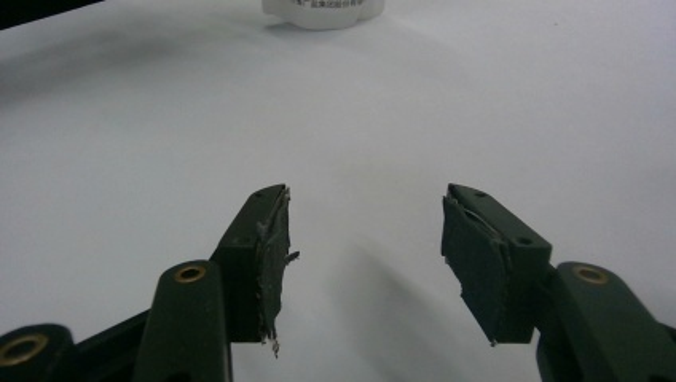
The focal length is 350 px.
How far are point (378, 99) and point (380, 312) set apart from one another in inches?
5.15

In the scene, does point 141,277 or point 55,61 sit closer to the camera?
point 141,277

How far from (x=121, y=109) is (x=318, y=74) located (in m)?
0.124

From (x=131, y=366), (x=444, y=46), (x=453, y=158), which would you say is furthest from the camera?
(x=444, y=46)

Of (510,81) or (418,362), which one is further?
(510,81)

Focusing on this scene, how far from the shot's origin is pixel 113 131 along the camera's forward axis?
0.649 ft

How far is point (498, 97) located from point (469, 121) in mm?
31

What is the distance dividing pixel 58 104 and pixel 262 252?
230 mm

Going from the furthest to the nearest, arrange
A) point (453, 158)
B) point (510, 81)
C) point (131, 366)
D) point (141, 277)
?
point (510, 81) > point (453, 158) > point (141, 277) > point (131, 366)

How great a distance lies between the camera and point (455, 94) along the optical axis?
209mm

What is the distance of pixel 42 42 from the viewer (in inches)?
11.05

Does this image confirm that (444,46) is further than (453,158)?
Yes

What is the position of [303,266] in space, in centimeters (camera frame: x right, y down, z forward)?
(-1.3, 3.0, 13.6)

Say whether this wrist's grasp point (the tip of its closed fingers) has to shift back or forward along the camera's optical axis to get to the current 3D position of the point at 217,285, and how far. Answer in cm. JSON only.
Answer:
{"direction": "back", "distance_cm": 4.9}

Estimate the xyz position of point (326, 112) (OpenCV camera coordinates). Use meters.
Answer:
(-0.007, -0.046, 0.202)

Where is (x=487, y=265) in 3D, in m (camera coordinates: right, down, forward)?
(0.033, 0.016, 0.076)

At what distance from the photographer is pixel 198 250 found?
14.2cm

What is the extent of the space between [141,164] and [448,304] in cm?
16.1

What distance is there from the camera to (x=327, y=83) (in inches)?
8.74

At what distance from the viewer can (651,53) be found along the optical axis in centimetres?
23.2

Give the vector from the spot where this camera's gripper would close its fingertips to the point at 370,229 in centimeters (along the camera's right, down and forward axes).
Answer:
(0.5, 1.0, 3.4)

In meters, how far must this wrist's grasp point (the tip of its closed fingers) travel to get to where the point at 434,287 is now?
0.043

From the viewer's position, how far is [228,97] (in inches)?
8.47

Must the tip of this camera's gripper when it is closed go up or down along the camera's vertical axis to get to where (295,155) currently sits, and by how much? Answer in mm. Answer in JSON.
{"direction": "up", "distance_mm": 25}

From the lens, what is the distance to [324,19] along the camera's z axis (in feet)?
0.877

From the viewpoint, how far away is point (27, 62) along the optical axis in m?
0.258
